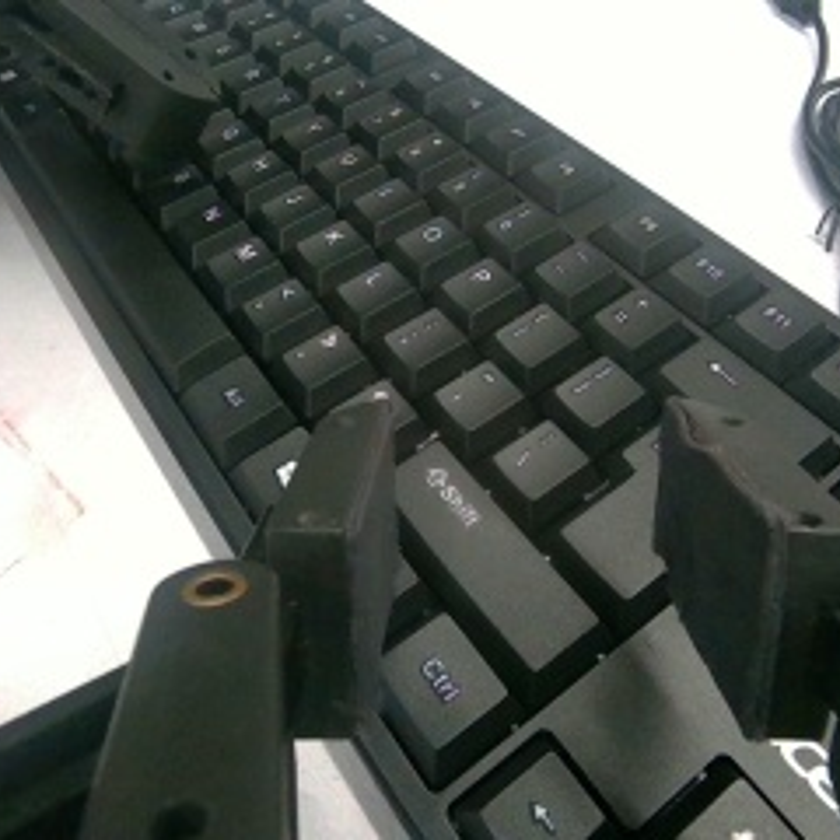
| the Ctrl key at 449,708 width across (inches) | 0.7 |
